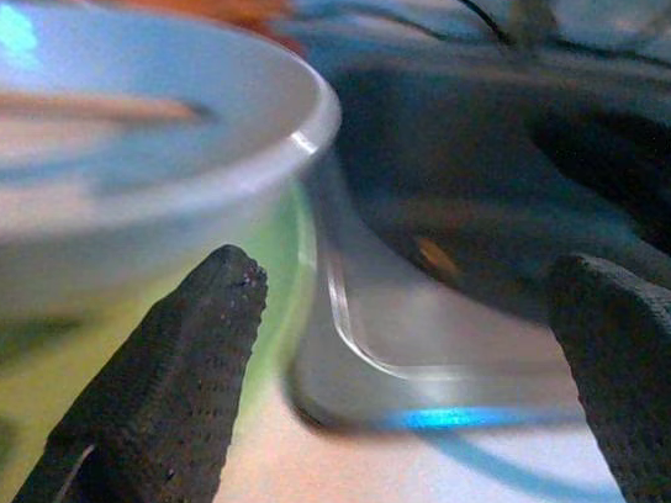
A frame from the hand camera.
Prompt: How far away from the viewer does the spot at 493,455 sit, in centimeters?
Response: Somewhere near 14.3 cm.

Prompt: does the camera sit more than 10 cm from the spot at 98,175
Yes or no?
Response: yes

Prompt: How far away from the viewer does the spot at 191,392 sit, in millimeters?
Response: Its depth is about 69 mm.

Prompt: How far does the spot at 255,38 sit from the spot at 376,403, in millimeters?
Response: Looks like 141 mm.

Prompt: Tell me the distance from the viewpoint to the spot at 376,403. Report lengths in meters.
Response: Roughly 0.151 m from the viewpoint.

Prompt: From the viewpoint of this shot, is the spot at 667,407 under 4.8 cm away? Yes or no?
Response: no

